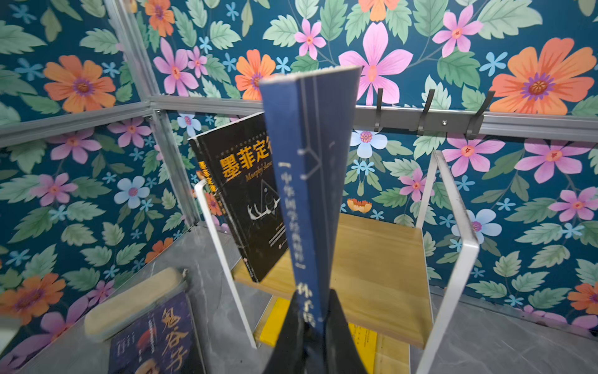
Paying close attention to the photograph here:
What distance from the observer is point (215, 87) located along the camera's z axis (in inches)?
20.65

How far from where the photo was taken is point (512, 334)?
0.438m

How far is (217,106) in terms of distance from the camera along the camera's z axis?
1.693 ft

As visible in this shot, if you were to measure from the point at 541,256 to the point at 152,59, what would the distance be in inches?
39.81

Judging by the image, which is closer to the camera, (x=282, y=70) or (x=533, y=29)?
(x=533, y=29)

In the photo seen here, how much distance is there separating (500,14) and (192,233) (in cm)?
88.7

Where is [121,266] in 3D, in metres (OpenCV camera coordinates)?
(-0.554, 0.234, 0.607)

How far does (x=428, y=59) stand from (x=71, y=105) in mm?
741

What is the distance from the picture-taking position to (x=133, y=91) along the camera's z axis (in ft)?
1.875

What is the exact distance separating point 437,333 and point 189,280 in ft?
1.910

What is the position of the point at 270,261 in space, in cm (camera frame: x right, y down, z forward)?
(-6.6, 11.9, 33.0)

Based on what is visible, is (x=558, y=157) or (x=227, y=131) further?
(x=558, y=157)

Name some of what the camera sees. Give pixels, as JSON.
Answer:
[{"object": "navy book", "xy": [307, 181]}]

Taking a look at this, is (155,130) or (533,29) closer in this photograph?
(533,29)

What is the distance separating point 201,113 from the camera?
1.900ft

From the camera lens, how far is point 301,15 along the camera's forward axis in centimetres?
39.0

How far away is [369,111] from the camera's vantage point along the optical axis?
0.392m

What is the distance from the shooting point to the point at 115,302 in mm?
468
